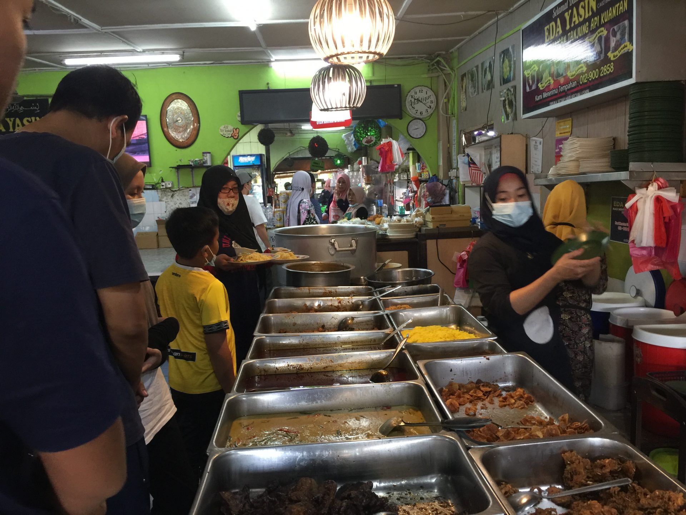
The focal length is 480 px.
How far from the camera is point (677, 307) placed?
312 cm

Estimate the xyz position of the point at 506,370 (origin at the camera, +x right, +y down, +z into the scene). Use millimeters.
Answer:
(679, 470, 1982)

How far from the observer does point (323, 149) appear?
9.91 metres

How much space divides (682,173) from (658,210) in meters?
0.35

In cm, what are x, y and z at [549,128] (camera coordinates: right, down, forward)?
(204, -127, 472)

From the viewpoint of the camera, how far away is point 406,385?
5.86 feet

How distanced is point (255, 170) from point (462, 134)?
26.0 ft

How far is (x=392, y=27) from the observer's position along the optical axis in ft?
9.83

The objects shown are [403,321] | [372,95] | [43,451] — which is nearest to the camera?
[43,451]

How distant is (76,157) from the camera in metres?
1.17

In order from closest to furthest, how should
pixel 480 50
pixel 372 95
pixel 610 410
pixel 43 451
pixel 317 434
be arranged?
pixel 43 451, pixel 317 434, pixel 610 410, pixel 480 50, pixel 372 95

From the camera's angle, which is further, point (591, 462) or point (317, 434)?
point (317, 434)

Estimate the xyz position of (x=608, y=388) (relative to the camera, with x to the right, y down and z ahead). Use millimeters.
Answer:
(1860, 915, 3344)

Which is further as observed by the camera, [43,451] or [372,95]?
[372,95]

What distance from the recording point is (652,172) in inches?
115

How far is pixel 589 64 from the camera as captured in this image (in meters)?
3.40

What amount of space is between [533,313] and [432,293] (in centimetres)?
91

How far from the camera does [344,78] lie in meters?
4.12

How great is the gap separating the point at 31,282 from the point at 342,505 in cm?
91

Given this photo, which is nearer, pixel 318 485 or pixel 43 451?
pixel 43 451

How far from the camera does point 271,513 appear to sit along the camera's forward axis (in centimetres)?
117

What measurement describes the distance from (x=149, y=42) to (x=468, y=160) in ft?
15.0

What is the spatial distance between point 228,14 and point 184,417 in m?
4.60
